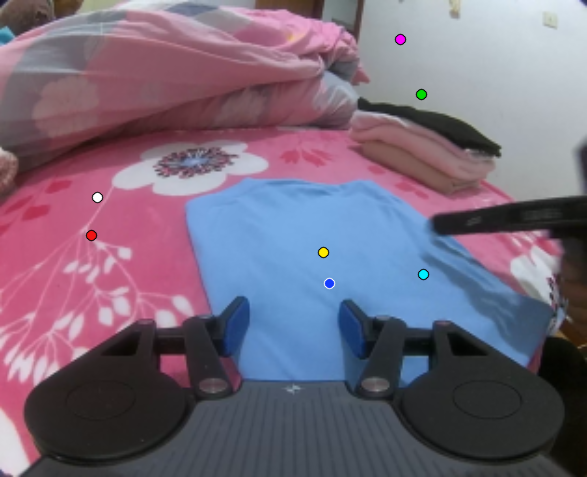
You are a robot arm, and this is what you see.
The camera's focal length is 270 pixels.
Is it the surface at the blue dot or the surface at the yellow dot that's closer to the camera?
It's the surface at the blue dot.
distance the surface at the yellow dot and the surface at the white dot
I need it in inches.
About 11.2 in apart.
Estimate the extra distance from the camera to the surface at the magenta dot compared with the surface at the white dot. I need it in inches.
40.8 in behind.
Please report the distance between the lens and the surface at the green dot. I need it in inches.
Maybe 52.8 in.
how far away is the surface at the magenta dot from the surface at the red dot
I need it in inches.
roughly 74.9 in
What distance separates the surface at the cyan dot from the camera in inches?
Looks like 7.9 in.
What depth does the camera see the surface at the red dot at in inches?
Its depth is about 8.3 in.
